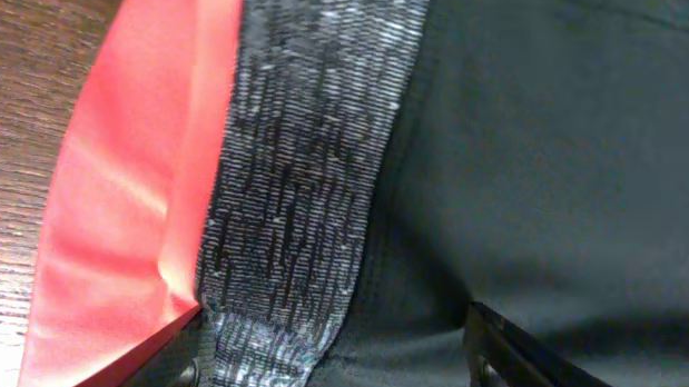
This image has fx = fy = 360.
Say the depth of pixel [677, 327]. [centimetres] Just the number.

12.7

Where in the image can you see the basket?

No basket visible

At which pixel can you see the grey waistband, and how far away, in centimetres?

[307, 161], 9.5 cm

